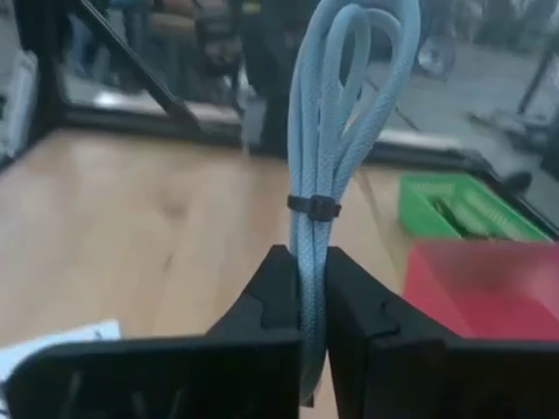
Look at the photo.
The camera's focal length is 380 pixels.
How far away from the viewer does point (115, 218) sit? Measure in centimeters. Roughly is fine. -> around 42cm
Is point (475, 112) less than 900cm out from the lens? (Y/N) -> Y
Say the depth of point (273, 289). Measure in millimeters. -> around 78mm
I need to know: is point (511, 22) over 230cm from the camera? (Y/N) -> Y
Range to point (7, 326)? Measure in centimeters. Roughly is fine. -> around 28cm
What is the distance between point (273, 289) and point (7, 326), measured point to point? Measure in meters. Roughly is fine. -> around 0.30m
